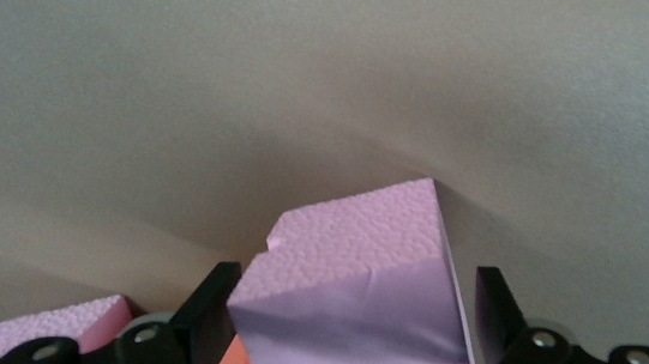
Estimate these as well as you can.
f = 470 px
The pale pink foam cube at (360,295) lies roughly 4.7 centimeters from the fingertips.
